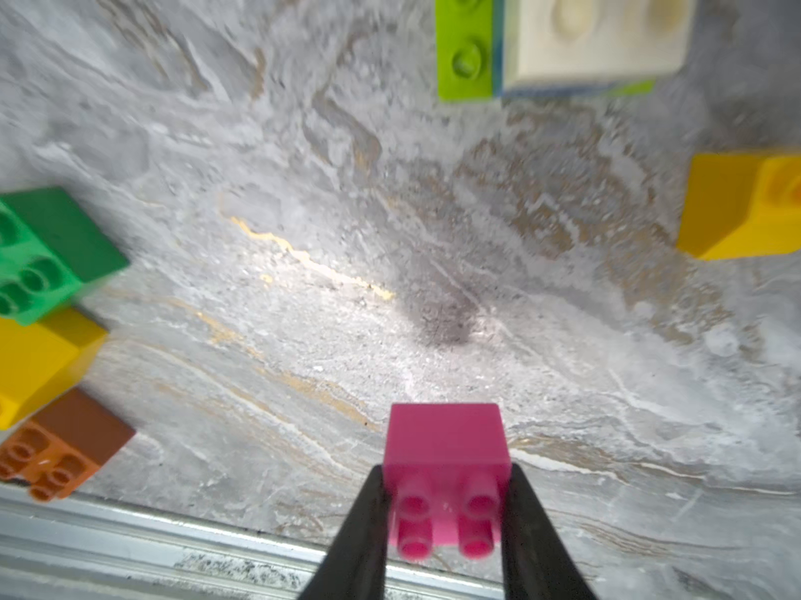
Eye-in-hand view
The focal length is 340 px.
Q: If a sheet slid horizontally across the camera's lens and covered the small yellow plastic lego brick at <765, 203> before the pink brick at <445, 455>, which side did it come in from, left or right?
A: Right.
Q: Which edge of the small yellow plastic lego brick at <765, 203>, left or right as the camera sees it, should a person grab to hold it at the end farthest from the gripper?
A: Right.
